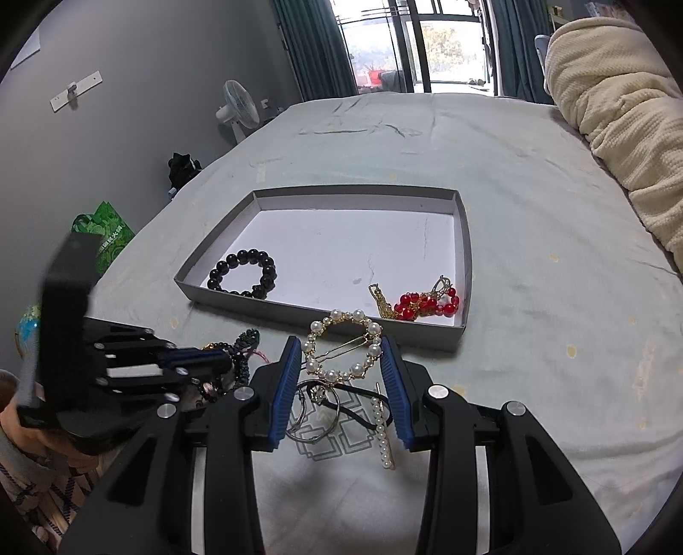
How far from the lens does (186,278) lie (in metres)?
0.270

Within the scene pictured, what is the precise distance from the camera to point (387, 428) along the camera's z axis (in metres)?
0.160

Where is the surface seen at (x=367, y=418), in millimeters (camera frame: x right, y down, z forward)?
(20, 98, 168)

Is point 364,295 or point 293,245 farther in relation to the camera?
point 293,245

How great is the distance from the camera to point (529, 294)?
0.198 metres

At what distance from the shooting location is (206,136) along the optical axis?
4.766ft

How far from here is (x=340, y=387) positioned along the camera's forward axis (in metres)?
0.186

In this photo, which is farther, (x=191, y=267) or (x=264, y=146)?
(x=264, y=146)

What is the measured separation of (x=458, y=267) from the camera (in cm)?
23.2

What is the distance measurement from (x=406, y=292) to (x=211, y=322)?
0.650 ft

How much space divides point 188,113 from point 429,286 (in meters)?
1.840

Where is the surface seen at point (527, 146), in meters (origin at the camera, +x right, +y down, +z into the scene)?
(0.401, -0.286, 0.395)

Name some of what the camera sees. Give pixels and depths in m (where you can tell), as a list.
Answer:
- ring-shaped pearl hair clip (342, 350)
- cream knitted blanket (619, 128)
- bed (534, 179): 0.312 m
- straight pearl clip (384, 431): 0.159 m
- shallow grey tray (465, 239): 0.227 m

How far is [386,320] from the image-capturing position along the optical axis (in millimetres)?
178

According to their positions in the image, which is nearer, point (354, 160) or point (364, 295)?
point (364, 295)

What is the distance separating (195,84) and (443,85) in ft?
9.419

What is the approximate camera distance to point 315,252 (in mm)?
293

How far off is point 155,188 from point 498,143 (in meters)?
1.641
